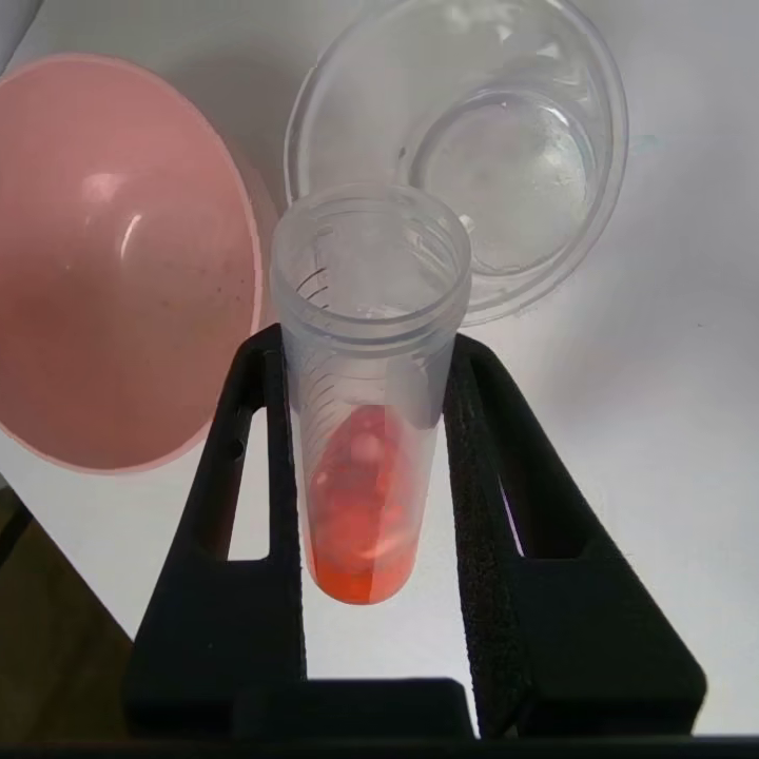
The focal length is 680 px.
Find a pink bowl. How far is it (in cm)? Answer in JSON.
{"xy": [94, 246], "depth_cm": 31.0}
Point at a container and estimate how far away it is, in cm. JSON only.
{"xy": [362, 338], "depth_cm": 10.5}
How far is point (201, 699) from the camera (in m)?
0.066
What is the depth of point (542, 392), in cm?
26.4
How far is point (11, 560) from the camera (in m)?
1.439
